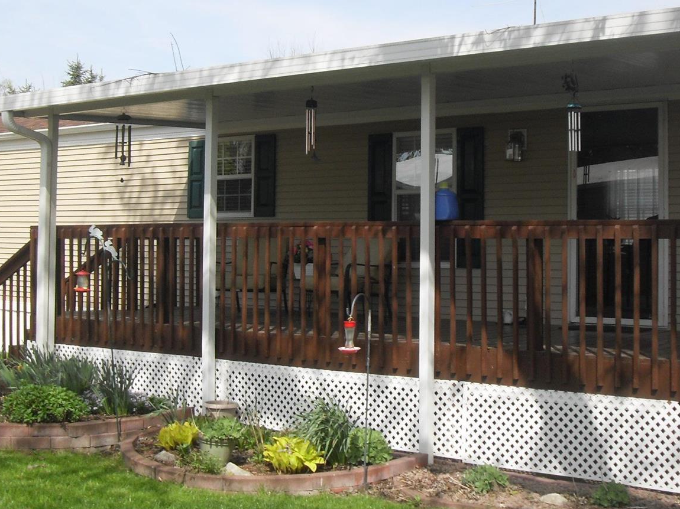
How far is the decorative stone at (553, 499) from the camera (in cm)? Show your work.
Opposite edges: (541, 496), (567, 502)
Physical size: about 17.0 cm
Size in the image = sqrt((567 - 541)^2 + (502 - 496)^2) = 27 px
Focal length: about 1010 px
Depth = focal length * physical size / size in the image = 1010 * 17.0 / 27 = 635.9 cm
